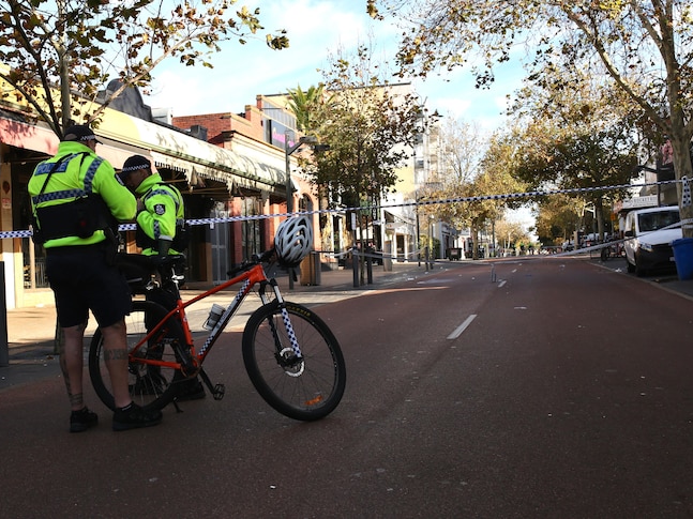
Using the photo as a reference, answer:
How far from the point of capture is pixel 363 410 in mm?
5158

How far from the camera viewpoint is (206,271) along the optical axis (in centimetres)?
2666

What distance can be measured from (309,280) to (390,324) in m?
14.4

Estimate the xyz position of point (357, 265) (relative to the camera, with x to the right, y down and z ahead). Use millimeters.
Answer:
(323, 198, 23001)

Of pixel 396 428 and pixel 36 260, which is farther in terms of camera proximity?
pixel 36 260

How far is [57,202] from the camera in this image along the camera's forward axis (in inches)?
174

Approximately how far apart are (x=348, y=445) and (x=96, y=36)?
6643 mm

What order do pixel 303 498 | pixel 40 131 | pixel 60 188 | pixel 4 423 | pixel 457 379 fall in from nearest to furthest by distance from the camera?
pixel 303 498, pixel 60 188, pixel 4 423, pixel 457 379, pixel 40 131

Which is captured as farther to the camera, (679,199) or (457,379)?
(679,199)

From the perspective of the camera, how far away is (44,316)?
47.4 ft

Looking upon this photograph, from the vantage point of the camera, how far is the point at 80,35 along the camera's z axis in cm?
847

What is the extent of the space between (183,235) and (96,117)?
583 cm

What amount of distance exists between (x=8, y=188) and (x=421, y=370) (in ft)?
40.7

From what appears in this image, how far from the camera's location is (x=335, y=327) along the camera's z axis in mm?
10893

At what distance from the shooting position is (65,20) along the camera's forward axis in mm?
8692

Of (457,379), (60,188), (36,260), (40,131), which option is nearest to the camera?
(60,188)

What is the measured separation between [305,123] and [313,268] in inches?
844

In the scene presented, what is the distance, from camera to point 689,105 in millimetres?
18927

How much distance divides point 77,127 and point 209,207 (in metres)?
22.3

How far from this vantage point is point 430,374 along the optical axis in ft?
21.6

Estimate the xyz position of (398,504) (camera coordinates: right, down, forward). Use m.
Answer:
(0.23, 1.09, 3.32)

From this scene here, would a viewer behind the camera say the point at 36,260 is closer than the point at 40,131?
No

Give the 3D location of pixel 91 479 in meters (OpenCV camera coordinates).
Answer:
(-1.30, 1.13, 3.77)
